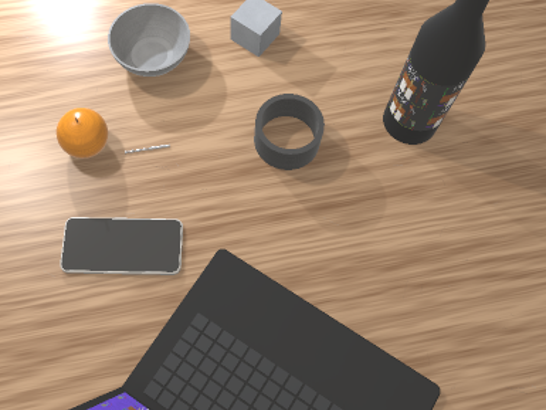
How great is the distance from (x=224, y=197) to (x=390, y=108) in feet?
0.828

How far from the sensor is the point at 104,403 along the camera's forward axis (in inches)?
26.15

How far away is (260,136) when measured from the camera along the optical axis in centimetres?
83.9

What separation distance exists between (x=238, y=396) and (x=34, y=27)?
0.610m

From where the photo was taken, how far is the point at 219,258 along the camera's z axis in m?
0.812

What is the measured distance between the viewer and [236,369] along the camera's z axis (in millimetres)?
763

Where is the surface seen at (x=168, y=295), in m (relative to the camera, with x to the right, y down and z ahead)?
(-0.131, 0.113, 0.802)

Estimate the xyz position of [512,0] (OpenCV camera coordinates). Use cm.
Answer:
(36.7, -31.4, 100.8)

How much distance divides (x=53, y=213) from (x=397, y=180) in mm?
461

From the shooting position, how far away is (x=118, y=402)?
2.275 feet

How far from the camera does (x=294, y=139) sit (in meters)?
0.895

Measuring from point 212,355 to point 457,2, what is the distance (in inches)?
18.85

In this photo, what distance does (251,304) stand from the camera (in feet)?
2.601

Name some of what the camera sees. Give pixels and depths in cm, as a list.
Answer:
- bowl (149, 39): 93.7 cm
- block (255, 24): 90.0 cm
- phone (122, 246): 81.3 cm

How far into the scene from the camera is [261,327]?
2.570ft
